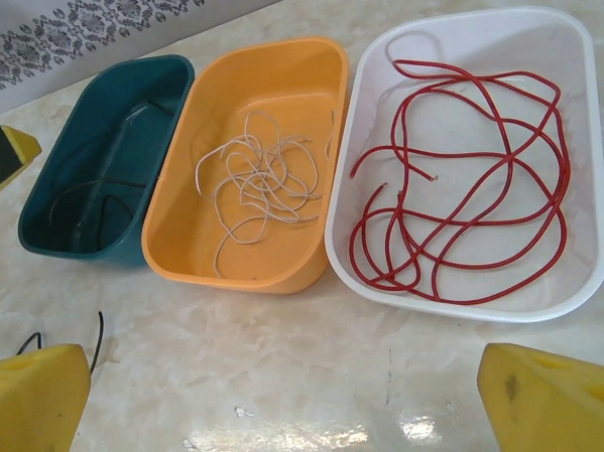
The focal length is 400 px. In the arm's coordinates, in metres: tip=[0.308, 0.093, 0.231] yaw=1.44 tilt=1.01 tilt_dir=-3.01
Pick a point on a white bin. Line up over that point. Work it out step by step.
White bin: at (463, 17)
Where the gripper would land: (401, 408)
Gap right in the image ≈ 0.098 m
Gap up in the image ≈ 0.280 m
Image right, in the arm's axes = (cos(yaw), sin(yaw)) = (cos(1.44), sin(1.44)) = (0.130, 0.991)
Image up, in the arm's axes = (-sin(yaw), cos(yaw)) = (-0.991, 0.130)
Move = gap right · image right + gap up · image up = 0.098 · (0.130, 0.991) + 0.280 · (-0.991, 0.130) = (-0.265, 0.134) m
New position = tip + move = (0.308, 0.093) + (-0.265, 0.134) = (0.043, 0.227) m
Distance to move = √((-0.265)² + 0.134²) = 0.297 m
Lined up before the move (within 0.02 m)? 0.297 ≥ 0.02, so no
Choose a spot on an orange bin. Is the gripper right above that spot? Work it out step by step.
Orange bin: at (262, 81)
Where the gripper would land: (401, 408)
Gap right in the image ≈ -0.095 m
Gap up in the image ≈ 0.317 m
Image right, in the arm's axes = (cos(yaw), sin(yaw)) = (cos(1.44), sin(1.44)) = (0.130, 0.991)
Image up, in the arm's axes = (-sin(yaw), cos(yaw)) = (-0.991, 0.130)
Move = gap right · image right + gap up · image up = -0.095 · (0.130, 0.991) + 0.317 · (-0.991, 0.130) = (-0.326, -0.053) m
New position = tip + move = (0.308, 0.093) + (-0.326, -0.053) = (-0.018, 0.040) m
Distance to move = √((-0.326)² + (-0.053)²) = 0.330 m
Lined up (within 0.02 m)? 0.330 ≥ 0.02, so no
